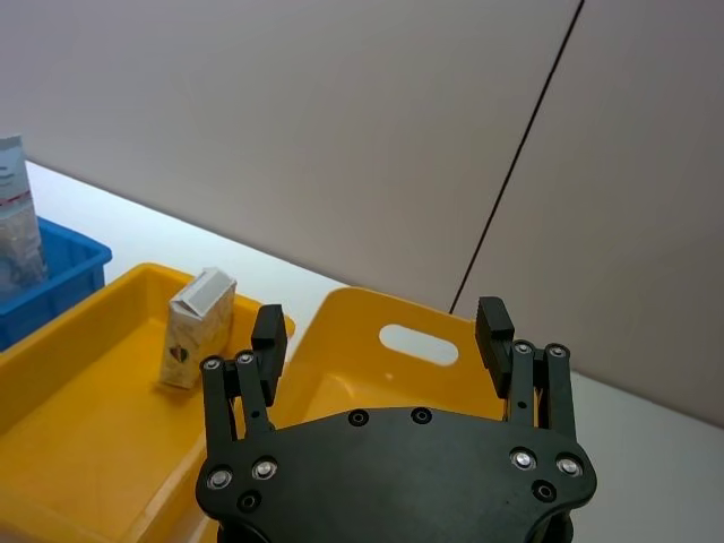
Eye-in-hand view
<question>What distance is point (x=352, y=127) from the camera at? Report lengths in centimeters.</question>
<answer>53</answer>
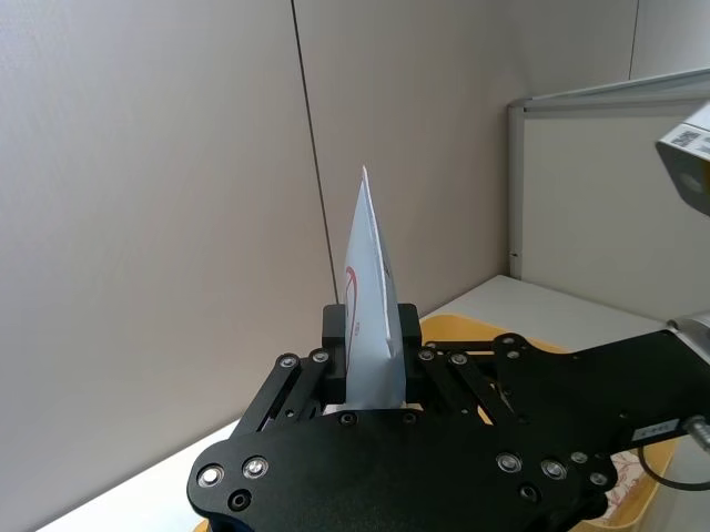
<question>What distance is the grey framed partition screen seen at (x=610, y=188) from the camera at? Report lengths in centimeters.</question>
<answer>73</answer>
